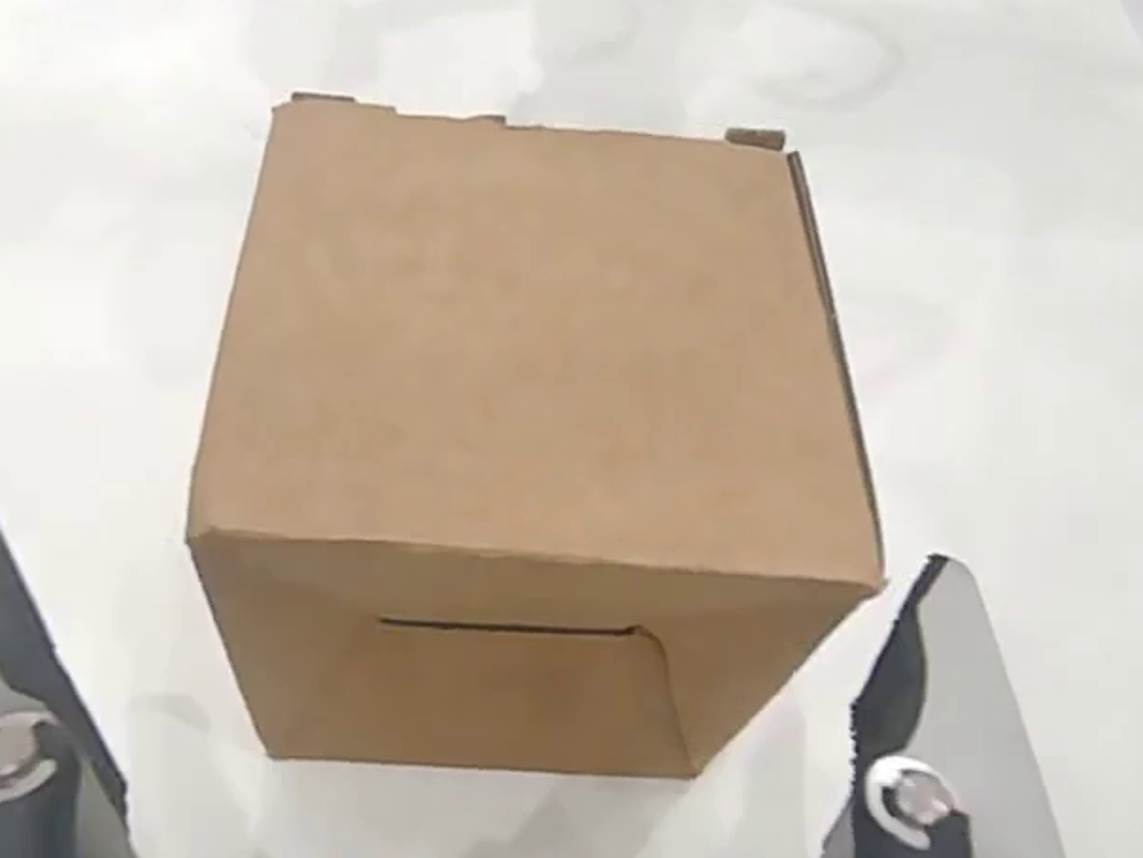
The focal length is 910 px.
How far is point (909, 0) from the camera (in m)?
0.335
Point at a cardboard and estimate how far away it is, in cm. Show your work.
Position in the image: (535, 490)
Edges: (205, 422), (864, 457)
Span in the image = √((864 - 205)² + (457 - 422)²) = 660 px
Real span ≈ 7.9 cm
Distance = focal length · real span / span in the image = 910 · 7.9 / 660 = 10.9 cm
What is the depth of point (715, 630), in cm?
11.2
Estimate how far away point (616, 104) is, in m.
0.282
